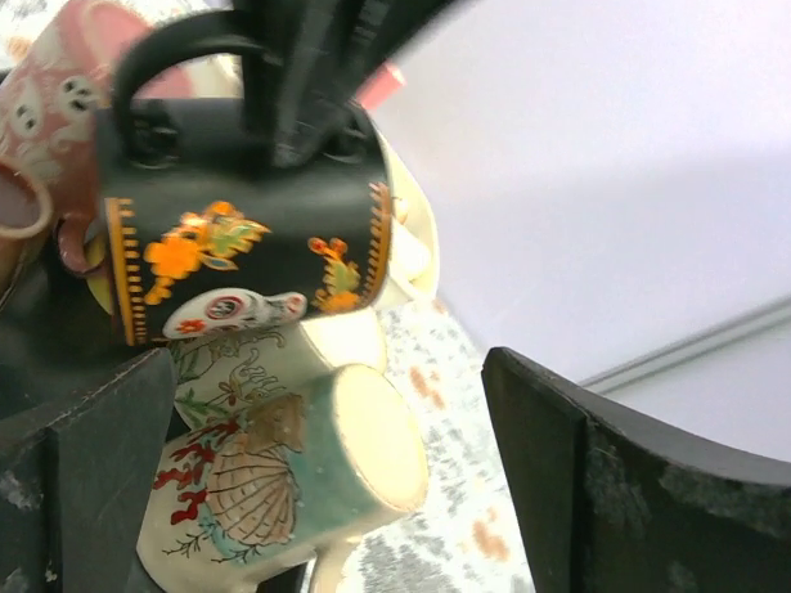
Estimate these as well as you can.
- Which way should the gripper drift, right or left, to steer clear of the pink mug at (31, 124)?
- right
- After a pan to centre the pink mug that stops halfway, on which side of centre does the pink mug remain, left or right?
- left
